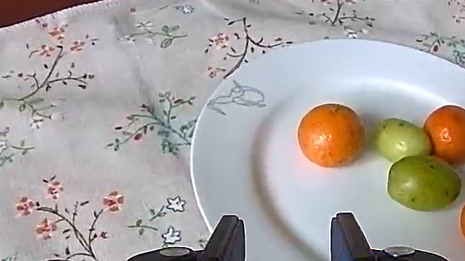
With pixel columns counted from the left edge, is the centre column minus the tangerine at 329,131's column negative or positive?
negative
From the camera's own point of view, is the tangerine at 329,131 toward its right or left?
right
